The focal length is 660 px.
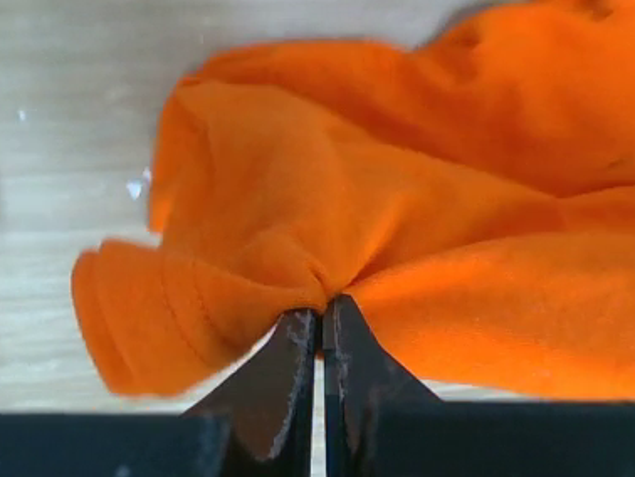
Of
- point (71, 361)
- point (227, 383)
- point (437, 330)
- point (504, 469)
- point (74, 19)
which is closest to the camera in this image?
point (504, 469)

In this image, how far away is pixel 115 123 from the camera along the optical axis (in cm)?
31.0

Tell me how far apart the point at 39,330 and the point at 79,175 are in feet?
0.274

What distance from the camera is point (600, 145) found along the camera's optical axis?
1.093 ft

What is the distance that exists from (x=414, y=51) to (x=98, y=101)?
0.495ft

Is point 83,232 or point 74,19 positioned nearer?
point 74,19

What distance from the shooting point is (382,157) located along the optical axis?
274 mm

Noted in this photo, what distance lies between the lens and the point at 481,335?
206 mm

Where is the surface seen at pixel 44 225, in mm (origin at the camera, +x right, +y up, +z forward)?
(-131, 6, 320)

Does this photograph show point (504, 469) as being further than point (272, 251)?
No

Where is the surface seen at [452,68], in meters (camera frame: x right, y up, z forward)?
(0.065, 0.082, 0.313)

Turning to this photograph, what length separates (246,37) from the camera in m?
0.307

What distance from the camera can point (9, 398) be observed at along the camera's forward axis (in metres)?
0.346

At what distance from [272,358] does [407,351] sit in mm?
103

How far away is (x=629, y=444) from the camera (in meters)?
0.033

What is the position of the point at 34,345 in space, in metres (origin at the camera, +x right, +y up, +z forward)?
(-0.143, -0.054, 0.339)

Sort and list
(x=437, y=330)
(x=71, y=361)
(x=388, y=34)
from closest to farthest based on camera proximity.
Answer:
(x=437, y=330) < (x=388, y=34) < (x=71, y=361)

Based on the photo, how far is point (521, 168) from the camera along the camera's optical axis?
331mm

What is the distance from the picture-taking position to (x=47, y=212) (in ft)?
1.045

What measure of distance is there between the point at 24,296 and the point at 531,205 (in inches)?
9.75

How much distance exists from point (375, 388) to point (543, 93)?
269 millimetres

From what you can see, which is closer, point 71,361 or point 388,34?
point 388,34

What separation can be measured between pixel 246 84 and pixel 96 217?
0.098m
